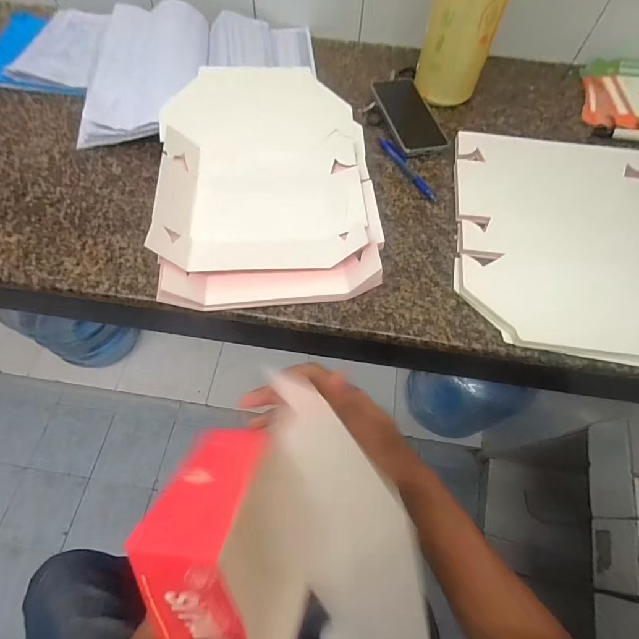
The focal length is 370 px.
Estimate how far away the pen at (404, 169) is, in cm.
55.6
